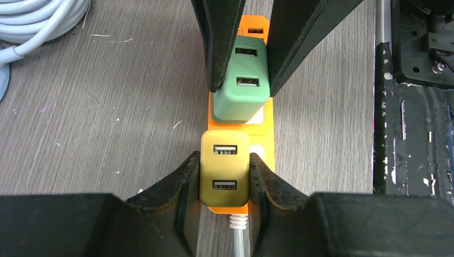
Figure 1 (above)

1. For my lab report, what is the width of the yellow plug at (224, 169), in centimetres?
2.4 cm.
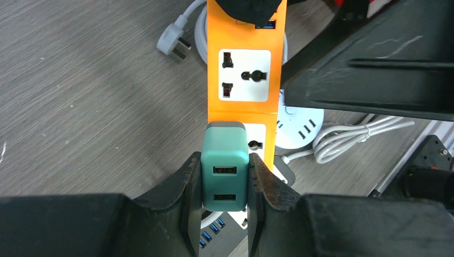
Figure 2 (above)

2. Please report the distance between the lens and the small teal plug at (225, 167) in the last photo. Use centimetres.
12.3 cm.
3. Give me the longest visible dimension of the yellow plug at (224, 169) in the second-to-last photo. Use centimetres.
3.9 cm.
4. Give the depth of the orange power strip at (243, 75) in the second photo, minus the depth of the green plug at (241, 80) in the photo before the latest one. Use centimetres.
2.6 cm.
